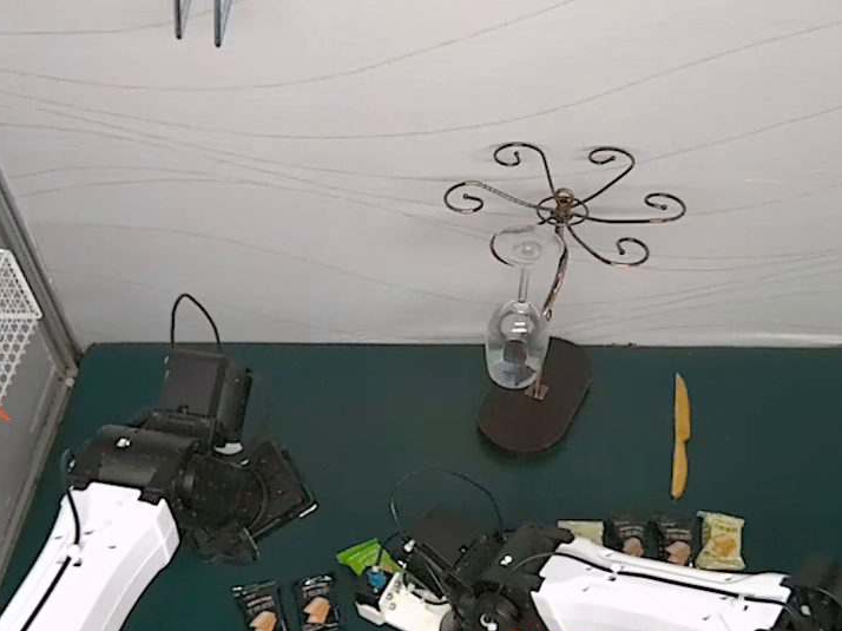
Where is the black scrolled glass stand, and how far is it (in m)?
(531, 421), 1.155 m
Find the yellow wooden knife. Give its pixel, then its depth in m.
(682, 414), 1.165 m
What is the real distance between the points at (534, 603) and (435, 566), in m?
0.115
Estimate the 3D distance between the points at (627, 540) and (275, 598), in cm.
41.3
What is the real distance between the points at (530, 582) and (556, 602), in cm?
2.5
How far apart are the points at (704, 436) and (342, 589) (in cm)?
51.4
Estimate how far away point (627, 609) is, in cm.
58.0
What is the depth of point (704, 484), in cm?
109.2
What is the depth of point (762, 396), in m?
1.192
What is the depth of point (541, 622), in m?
0.644
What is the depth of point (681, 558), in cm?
100.9
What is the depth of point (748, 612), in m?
0.533
